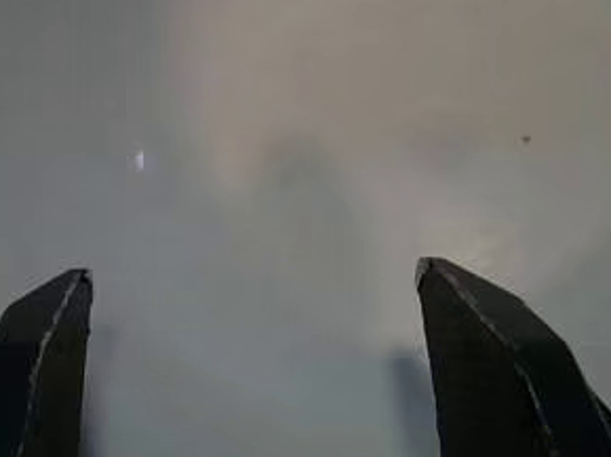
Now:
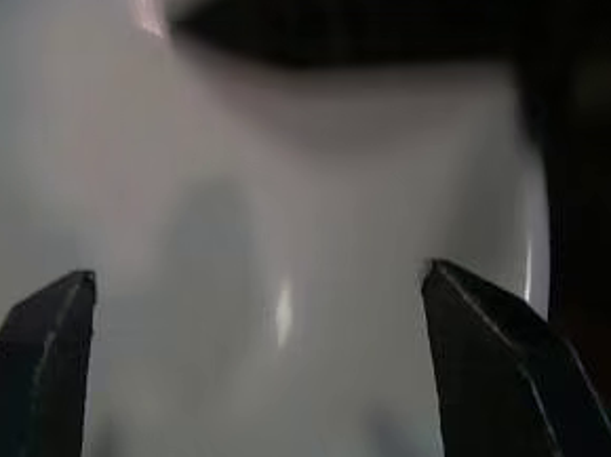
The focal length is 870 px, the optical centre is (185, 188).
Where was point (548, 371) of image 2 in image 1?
on the gripper
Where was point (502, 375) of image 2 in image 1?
on the gripper
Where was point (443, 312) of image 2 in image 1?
on the gripper
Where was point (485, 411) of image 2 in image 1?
on the gripper
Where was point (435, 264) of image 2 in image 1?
on the gripper
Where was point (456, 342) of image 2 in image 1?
on the gripper
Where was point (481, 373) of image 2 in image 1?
on the gripper
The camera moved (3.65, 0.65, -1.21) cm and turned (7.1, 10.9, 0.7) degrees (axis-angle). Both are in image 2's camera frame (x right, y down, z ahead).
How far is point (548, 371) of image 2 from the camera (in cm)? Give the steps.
Same point in image 1: it moves with the camera, so can't triangulate
Estimated depth ≈ 8.0 cm
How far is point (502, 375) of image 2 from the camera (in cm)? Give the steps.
Same point in image 1: it moves with the camera, so can't triangulate
Estimated depth ≈ 8.5 cm
